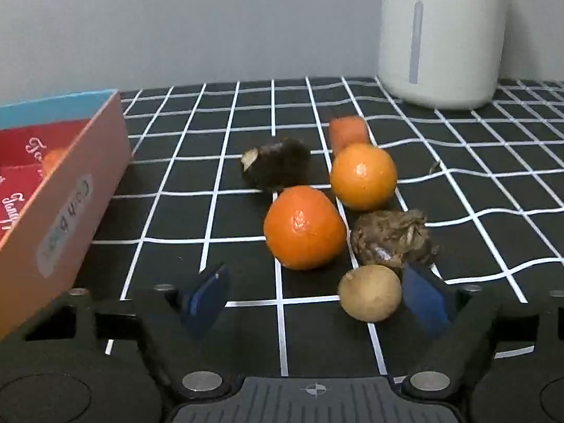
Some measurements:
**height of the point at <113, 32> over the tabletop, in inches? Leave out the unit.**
3

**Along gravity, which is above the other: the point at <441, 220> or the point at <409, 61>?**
point at <409, 61>

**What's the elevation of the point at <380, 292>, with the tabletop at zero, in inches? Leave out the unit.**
1

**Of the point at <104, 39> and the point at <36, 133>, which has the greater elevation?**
point at <104, 39>

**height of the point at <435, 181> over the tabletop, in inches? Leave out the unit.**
0

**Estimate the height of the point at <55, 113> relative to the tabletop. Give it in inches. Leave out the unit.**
2

